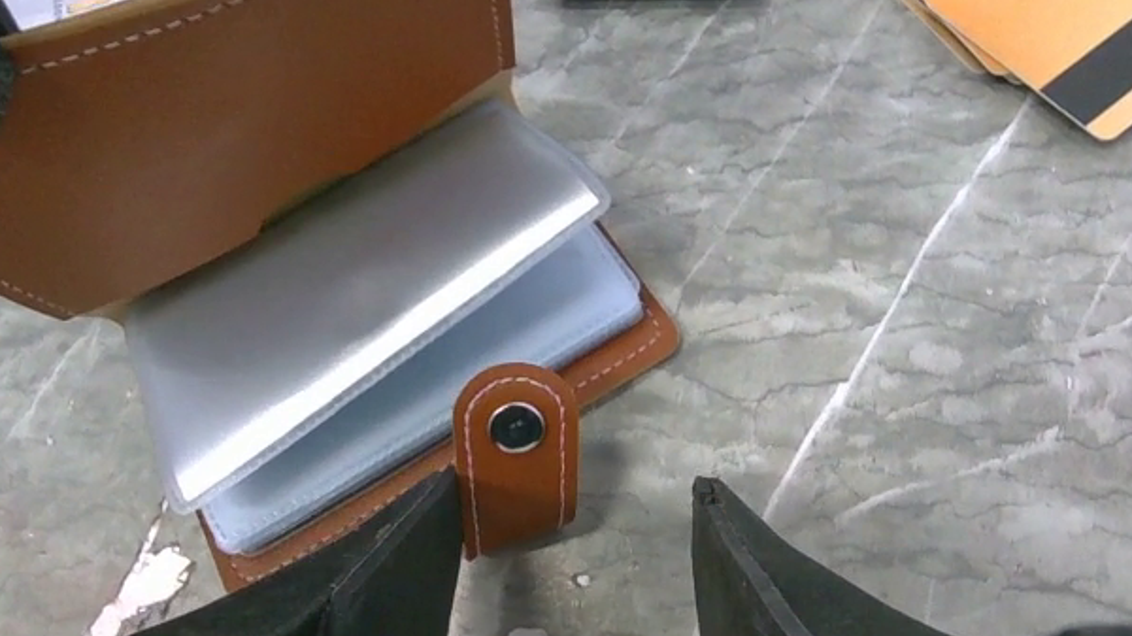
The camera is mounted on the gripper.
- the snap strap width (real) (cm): 2
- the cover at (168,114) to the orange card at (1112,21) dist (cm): 19
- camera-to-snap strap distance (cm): 14
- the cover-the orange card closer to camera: cover
